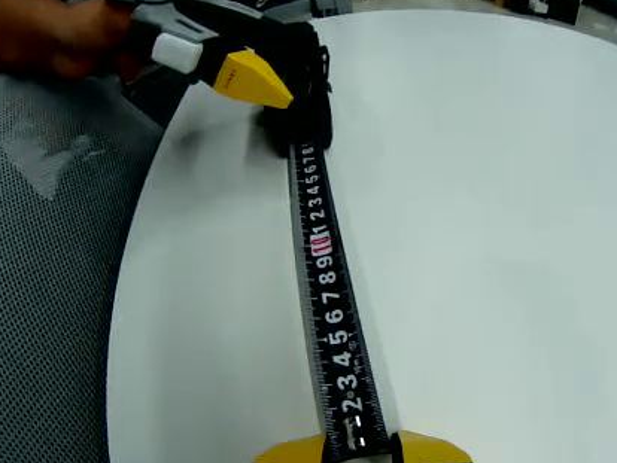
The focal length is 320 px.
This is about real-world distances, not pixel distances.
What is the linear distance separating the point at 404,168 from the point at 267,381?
154 millimetres

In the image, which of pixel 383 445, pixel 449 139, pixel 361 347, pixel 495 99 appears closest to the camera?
pixel 383 445

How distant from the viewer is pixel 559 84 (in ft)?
0.839

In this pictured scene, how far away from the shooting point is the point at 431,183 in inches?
7.41

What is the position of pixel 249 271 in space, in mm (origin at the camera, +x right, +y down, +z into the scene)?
(-34, 22, 178)

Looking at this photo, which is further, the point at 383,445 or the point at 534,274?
the point at 534,274

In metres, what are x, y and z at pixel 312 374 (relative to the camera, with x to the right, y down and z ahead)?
(0.000, 0.065, 0.135)

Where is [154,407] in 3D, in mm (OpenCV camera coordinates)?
(-92, 91, 142)

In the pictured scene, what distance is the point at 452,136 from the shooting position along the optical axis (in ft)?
0.703

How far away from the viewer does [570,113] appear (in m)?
0.218

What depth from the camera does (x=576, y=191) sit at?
0.163 metres

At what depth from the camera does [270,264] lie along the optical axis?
0.178m

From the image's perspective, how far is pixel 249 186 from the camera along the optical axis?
22.1 centimetres

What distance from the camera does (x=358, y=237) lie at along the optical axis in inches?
6.89

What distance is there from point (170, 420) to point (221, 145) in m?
0.217

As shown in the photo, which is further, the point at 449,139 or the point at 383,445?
the point at 449,139

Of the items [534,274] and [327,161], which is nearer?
[534,274]

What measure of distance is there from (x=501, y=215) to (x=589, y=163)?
12.1 cm

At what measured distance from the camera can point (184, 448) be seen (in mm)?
125

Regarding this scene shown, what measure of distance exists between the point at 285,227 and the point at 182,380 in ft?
0.351

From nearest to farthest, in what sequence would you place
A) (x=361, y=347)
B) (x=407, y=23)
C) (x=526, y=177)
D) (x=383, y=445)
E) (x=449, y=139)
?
(x=383, y=445)
(x=361, y=347)
(x=526, y=177)
(x=449, y=139)
(x=407, y=23)

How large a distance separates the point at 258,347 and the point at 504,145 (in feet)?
0.720

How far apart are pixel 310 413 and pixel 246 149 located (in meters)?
0.202
